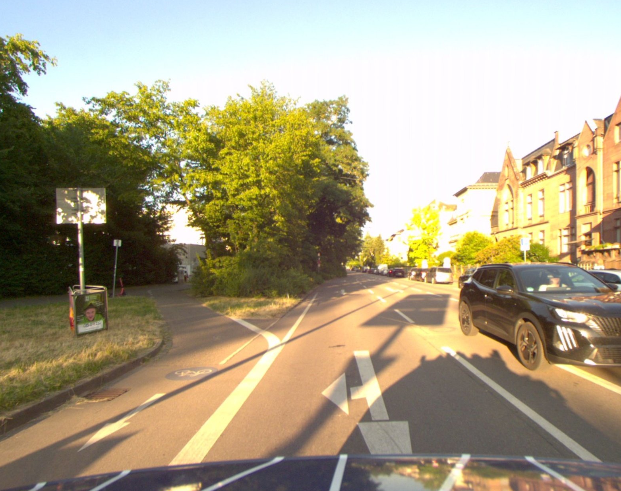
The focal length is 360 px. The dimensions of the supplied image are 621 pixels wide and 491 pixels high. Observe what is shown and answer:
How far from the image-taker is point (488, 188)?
177ft

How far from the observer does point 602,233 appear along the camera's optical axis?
25.5 metres

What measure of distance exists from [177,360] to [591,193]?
1328 inches

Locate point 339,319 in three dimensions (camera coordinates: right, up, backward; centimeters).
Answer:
(101, -238, -1131)

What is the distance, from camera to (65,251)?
875 inches

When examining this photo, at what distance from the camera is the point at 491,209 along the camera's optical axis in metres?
53.8

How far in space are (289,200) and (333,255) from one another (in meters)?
41.1

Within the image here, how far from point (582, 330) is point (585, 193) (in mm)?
30948

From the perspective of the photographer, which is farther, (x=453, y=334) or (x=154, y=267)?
(x=154, y=267)

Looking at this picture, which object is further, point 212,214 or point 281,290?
point 212,214

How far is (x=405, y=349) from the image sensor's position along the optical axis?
693 cm

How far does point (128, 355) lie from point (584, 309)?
7.52 m

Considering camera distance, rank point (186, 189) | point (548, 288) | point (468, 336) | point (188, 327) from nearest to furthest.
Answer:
point (548, 288)
point (468, 336)
point (188, 327)
point (186, 189)

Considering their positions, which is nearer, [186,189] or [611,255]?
[186,189]

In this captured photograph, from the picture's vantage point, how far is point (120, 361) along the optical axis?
634cm

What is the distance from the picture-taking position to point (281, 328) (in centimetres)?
1033

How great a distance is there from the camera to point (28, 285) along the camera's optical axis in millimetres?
19914

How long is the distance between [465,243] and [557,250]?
9946 mm

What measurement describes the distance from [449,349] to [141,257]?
95.6 feet

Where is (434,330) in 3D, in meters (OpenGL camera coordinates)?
(3.17, -2.14, -8.68)

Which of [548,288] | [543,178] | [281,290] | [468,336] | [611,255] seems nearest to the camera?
[548,288]

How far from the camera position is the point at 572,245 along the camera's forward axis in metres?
29.8

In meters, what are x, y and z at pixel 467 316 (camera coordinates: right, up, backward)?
(3.21, -1.44, -6.94)
